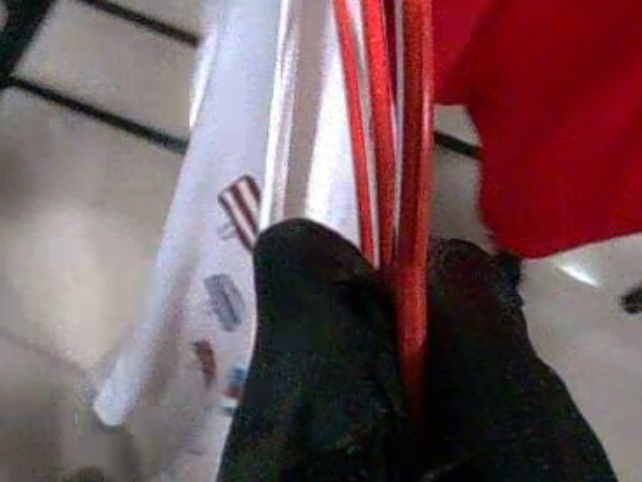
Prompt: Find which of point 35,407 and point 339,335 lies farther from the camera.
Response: Point 35,407 is further away.

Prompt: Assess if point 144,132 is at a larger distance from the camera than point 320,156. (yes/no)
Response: Yes.

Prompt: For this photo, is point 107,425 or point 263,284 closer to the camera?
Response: Point 263,284 is the nearer one.

